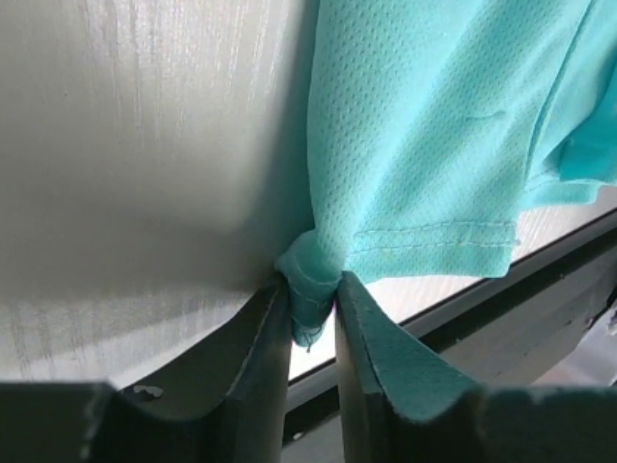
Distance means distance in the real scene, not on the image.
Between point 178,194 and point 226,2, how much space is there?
0.123 feet

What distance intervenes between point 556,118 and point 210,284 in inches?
5.10

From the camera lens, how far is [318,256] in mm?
136

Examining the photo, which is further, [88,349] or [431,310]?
[431,310]

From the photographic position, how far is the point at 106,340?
124 millimetres

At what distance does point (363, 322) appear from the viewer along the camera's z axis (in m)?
0.104

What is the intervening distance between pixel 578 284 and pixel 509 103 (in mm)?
241

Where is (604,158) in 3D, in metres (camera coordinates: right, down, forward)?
(0.111, -0.027, 0.212)

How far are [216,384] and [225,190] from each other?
5.0cm

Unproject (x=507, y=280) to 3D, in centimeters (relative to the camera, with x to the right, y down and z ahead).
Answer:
(10.3, 2.5, 29.7)

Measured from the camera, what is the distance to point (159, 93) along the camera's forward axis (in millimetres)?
95

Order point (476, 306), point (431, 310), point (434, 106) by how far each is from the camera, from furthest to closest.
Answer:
point (476, 306) > point (431, 310) > point (434, 106)

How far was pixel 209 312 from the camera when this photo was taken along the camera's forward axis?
0.459ft

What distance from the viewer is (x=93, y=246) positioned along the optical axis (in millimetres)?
107

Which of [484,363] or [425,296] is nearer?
[425,296]

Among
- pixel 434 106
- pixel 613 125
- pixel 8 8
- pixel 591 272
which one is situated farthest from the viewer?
pixel 591 272

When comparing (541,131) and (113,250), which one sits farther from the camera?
(541,131)

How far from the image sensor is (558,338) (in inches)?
15.69

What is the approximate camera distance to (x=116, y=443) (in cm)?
3.5

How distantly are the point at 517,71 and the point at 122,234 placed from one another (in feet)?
0.344

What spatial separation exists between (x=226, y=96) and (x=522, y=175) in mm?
108

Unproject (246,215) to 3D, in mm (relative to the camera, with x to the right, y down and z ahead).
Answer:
(-14, -4, 127)

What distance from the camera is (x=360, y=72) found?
11.2 centimetres
